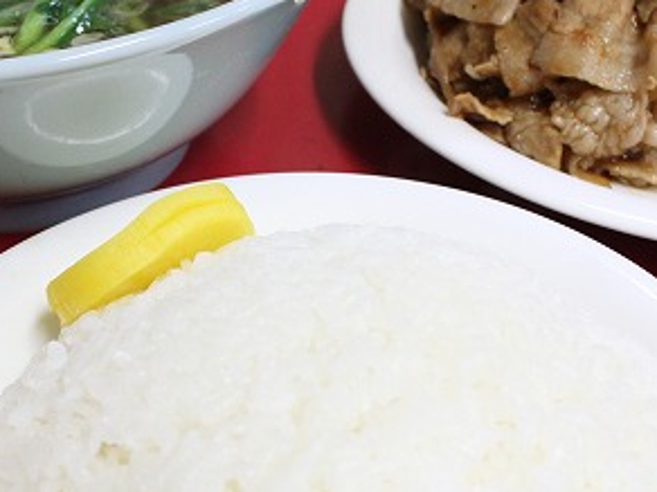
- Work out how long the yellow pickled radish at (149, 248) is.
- I'd put the yellow pickled radish at (149, 248) at 2.0 in.
